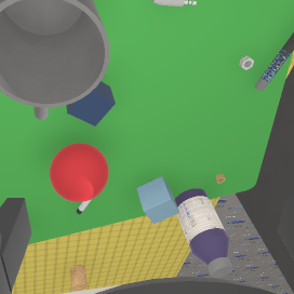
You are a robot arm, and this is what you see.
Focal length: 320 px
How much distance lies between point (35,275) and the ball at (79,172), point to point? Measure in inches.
12.9
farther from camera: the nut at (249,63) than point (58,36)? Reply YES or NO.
YES.
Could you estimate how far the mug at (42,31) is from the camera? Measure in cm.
27.2
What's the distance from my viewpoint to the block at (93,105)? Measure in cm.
30.5
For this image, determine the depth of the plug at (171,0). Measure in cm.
28.0
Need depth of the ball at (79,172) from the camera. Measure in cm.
33.3
